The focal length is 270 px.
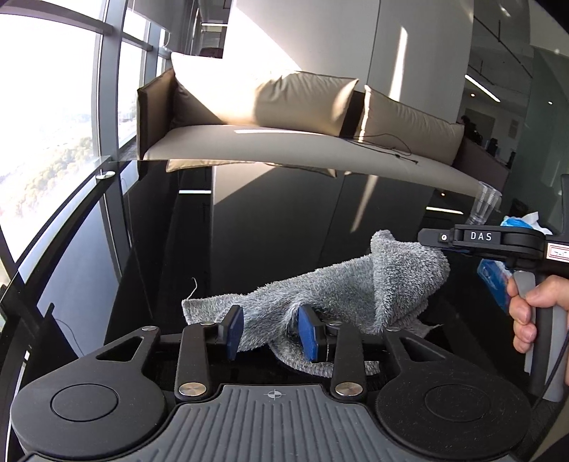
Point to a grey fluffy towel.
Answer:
[340, 284]

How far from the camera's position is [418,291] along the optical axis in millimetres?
201

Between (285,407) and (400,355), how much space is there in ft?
0.139

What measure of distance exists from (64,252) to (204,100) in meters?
1.144

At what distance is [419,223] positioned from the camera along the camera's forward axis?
0.440m

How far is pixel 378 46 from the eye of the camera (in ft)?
4.399

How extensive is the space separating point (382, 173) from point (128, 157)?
2.052 m

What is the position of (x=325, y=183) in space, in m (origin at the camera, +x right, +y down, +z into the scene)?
(0.104, -0.127, 0.508)

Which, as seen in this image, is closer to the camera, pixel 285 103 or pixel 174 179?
pixel 174 179

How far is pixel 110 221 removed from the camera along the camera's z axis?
0.305 metres

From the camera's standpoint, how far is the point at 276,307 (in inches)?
6.45

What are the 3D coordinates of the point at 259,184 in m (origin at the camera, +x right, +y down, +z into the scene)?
(-0.023, -0.112, 0.458)

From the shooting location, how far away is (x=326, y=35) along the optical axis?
126.9cm

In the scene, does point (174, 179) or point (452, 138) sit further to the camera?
point (452, 138)

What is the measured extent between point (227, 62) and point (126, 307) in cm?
131.9

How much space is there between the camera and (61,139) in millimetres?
1216

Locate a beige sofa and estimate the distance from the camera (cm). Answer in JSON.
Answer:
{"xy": [302, 142], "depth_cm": 98.5}

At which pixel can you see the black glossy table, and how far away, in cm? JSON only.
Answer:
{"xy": [249, 227], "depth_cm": 33.7}

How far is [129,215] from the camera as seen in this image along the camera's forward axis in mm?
321

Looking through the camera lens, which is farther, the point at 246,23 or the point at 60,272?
the point at 246,23
